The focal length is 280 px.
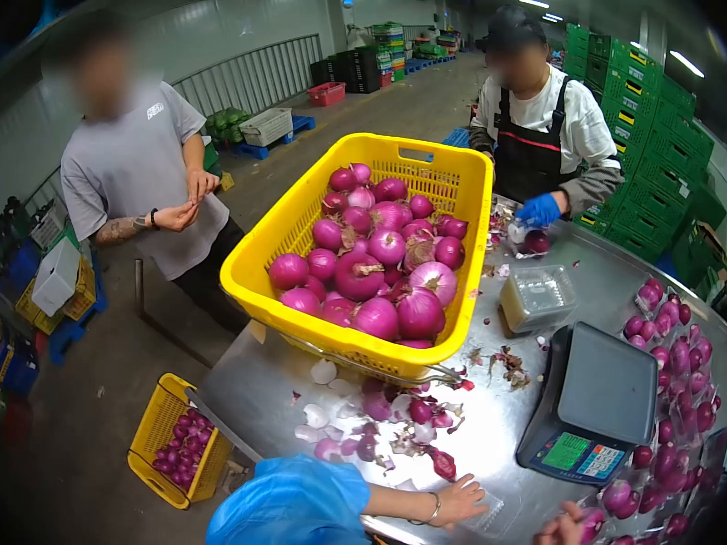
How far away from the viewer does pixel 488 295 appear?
72.9 centimetres

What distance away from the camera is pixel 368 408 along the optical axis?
556 mm

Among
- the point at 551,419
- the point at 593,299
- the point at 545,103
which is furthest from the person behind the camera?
the point at 593,299

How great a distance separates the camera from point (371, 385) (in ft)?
1.966

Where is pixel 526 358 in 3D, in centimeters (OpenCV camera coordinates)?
(41.9, 22.1, 60.1)

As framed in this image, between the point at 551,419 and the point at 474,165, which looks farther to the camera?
the point at 474,165

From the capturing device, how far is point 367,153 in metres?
0.792

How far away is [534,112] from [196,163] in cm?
109.5

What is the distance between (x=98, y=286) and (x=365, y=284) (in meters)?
2.811

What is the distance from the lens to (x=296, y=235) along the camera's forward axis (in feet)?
2.141

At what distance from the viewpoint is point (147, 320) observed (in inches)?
29.00

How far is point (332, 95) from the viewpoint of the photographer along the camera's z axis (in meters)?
4.486

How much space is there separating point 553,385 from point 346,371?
1.594 ft

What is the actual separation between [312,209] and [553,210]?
66.6 cm

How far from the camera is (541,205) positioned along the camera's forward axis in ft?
2.119

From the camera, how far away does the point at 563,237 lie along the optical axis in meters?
0.808

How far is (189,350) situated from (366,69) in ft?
21.156

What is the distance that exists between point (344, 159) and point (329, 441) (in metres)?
0.719

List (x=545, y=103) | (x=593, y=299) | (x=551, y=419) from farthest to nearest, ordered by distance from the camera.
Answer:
(x=593, y=299)
(x=545, y=103)
(x=551, y=419)

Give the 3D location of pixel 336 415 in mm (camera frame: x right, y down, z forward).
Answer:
(-58, 314, 555)

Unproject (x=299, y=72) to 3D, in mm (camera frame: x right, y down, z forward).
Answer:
(-1404, -4506, 4976)
